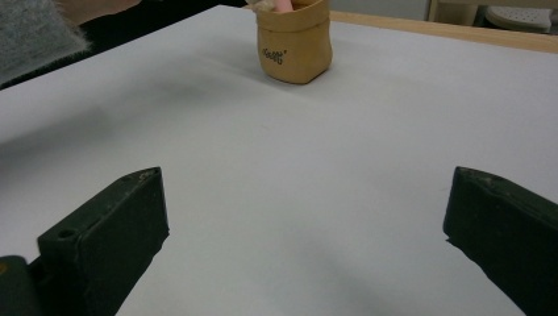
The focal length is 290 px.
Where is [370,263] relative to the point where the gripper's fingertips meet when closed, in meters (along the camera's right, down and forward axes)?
(0.041, 0.051, 0.042)

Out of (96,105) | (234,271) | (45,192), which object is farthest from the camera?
(96,105)

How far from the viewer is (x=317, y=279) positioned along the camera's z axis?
15.3cm

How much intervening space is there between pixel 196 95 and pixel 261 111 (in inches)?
3.83

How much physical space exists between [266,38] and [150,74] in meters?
0.207

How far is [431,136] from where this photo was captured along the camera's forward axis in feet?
0.720

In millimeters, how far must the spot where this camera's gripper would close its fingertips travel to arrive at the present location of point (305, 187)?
93

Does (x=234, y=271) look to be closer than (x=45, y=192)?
Yes

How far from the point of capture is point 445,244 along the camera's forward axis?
0.155 m

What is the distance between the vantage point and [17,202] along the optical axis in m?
0.245

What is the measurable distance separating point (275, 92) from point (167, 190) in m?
0.153

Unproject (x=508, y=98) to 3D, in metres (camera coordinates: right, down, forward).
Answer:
(0.193, -0.050, 0.238)

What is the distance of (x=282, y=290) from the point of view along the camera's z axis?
152 millimetres

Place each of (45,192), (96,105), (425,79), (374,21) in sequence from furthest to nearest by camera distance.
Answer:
(374,21) > (96,105) > (425,79) > (45,192)

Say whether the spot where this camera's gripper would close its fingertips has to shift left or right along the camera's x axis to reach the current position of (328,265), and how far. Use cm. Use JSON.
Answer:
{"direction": "right", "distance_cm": 1.9}

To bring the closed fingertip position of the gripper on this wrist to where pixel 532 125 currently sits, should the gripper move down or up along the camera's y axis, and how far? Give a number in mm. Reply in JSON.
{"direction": "up", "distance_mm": 30}

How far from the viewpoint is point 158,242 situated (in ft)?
0.281

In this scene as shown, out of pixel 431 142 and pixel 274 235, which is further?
pixel 431 142

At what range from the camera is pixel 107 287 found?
0.063 meters

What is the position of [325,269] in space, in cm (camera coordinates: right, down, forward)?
(2.6, 6.1, 15.6)

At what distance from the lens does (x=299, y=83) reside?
0.316 m

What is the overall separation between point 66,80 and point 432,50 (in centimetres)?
52.6

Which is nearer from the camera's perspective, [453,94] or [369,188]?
[369,188]

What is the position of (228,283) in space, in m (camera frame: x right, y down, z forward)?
(-0.028, 0.071, 0.160)

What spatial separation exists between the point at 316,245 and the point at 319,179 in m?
0.053

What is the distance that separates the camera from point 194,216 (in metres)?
0.201

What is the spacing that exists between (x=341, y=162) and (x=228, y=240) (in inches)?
3.90
